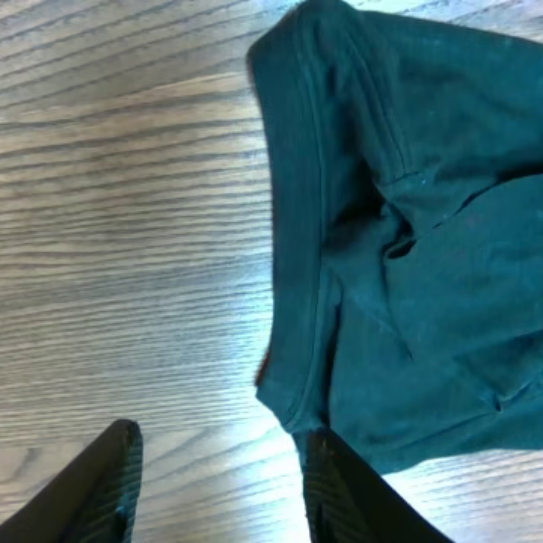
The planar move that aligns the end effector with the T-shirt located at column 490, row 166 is ten centimetres right and three centimetres up.
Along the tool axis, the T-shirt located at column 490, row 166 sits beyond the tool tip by ten centimetres.
